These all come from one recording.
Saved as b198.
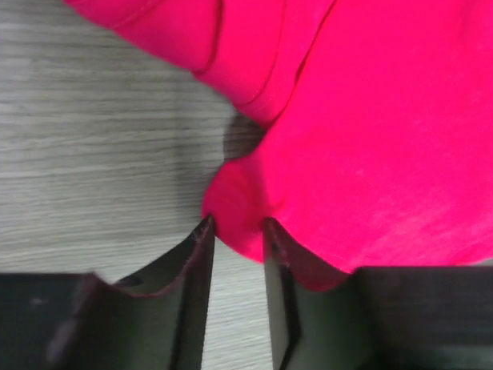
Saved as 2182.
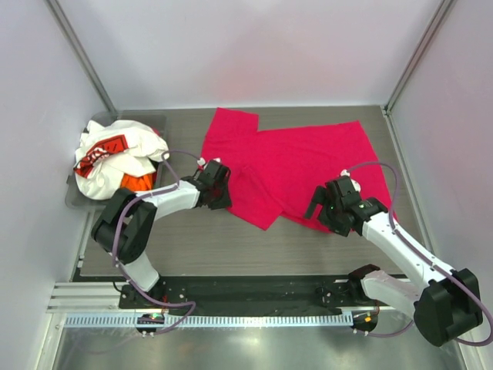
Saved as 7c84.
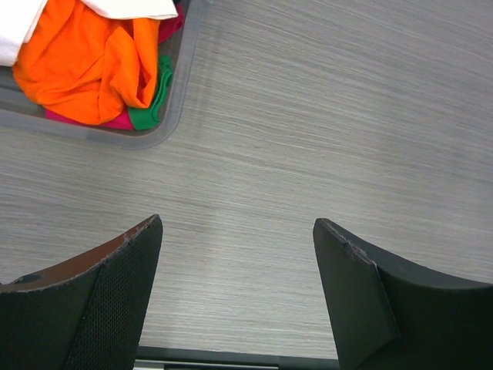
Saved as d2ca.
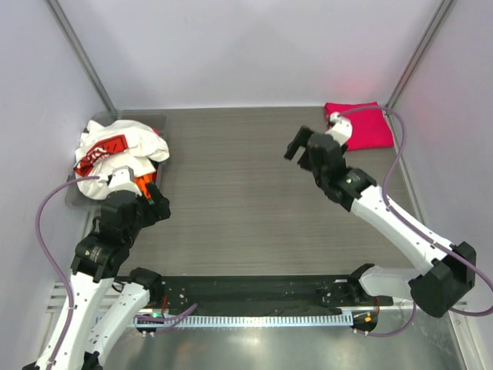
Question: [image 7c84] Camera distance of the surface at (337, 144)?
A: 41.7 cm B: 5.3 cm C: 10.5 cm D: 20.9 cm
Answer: A

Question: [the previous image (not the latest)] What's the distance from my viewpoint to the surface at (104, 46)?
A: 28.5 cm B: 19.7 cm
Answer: A

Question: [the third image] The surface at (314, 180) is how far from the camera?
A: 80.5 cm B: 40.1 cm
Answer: B

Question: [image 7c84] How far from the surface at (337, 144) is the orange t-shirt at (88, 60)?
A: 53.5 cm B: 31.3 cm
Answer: B

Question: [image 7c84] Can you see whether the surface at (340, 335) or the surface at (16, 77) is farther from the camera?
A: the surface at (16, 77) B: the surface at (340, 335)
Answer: A

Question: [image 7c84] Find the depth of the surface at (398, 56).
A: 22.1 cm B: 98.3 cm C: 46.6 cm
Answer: C

